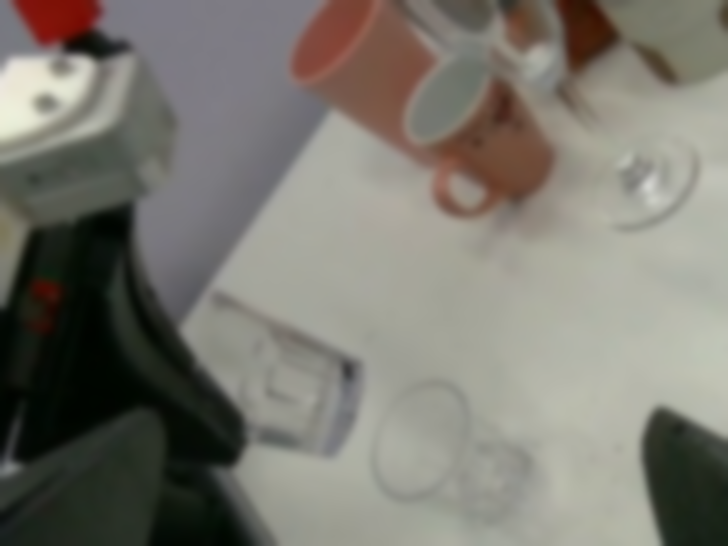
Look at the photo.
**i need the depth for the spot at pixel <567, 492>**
0.414 meters

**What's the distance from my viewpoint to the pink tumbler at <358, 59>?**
0.548 meters

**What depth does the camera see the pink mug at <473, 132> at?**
0.491 meters

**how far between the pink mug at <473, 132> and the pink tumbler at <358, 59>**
0.106 meters

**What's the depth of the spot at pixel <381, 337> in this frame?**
0.583 meters

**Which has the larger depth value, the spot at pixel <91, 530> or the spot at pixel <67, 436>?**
the spot at pixel <67, 436>

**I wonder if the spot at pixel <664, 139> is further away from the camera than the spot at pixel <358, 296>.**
no

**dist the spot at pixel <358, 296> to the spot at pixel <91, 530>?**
0.513 meters

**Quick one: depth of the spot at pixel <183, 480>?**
0.641 meters

